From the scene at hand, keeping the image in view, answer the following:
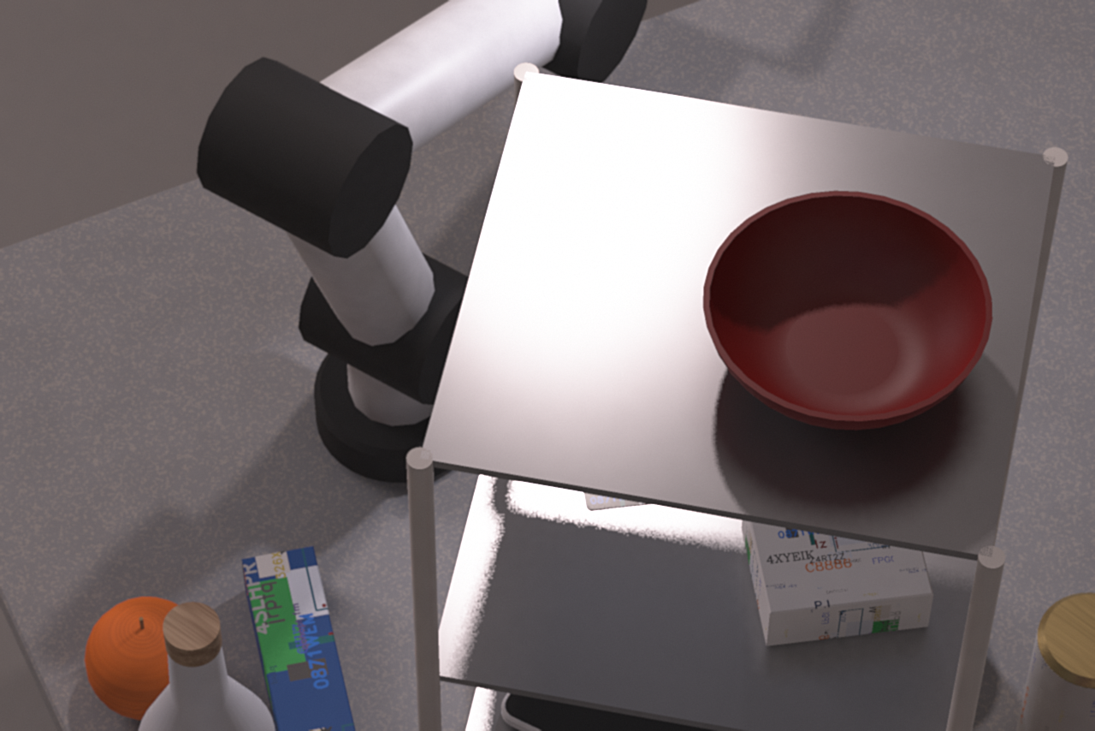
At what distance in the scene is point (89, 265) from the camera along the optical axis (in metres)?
2.448

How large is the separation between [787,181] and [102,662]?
0.633 metres

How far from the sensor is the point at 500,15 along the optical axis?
2.161m

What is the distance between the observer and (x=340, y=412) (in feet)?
7.661

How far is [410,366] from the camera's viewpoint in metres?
2.244

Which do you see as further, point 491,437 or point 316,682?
point 316,682

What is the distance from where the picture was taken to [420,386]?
225.1 cm

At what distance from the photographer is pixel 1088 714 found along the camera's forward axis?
2143 millimetres

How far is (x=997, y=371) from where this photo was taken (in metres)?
1.701

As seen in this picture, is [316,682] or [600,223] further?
[316,682]

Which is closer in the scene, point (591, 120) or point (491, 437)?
point (491, 437)

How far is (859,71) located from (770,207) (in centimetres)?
86.5

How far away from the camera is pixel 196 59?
3.531 meters

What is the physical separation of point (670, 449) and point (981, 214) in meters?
0.206

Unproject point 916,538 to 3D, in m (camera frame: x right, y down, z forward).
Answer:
(0.166, 0.078, 1.645)

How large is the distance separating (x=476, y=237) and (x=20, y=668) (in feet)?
2.766

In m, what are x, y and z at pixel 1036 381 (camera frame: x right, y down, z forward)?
(0.320, 0.010, 2.397)

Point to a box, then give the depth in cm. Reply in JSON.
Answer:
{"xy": [833, 585], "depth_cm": 181.5}
